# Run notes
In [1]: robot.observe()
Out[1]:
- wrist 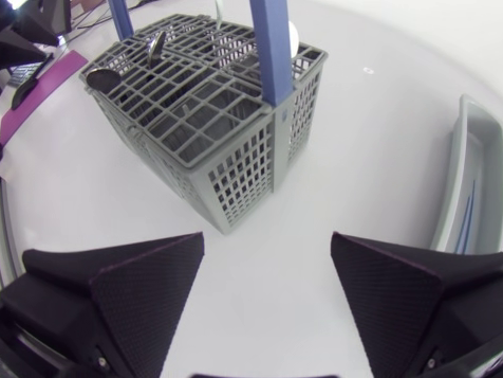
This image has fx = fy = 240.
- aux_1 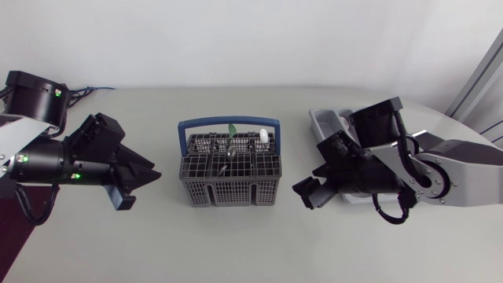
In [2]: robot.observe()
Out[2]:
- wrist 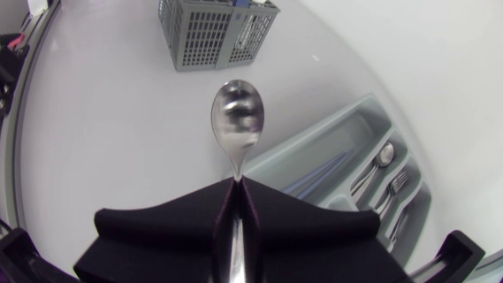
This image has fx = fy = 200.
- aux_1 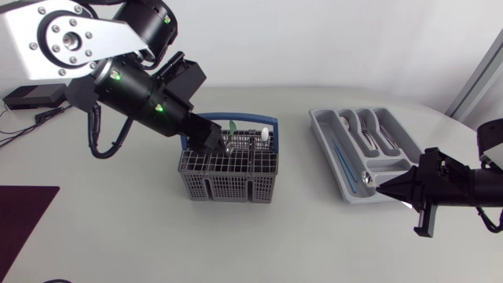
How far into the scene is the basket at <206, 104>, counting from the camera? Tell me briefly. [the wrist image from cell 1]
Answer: 5.5 inches or so.
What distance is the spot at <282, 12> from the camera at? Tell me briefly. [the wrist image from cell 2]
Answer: Around 21.6 inches.
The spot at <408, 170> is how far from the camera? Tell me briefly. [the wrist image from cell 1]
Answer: About 9.5 inches from the camera.
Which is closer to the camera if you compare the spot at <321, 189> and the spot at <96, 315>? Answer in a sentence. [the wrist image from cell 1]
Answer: The spot at <96, 315> is closest.
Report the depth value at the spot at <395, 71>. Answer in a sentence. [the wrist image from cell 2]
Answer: It's about 19.8 inches away.
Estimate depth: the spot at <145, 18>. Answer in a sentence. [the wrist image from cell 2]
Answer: It's roughly 12.7 inches from the lens.
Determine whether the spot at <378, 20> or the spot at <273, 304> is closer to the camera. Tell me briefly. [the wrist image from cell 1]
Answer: the spot at <273, 304>
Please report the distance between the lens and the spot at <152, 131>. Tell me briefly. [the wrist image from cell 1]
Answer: About 5.4 inches from the camera.
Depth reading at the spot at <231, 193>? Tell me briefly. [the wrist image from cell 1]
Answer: About 6.7 inches.
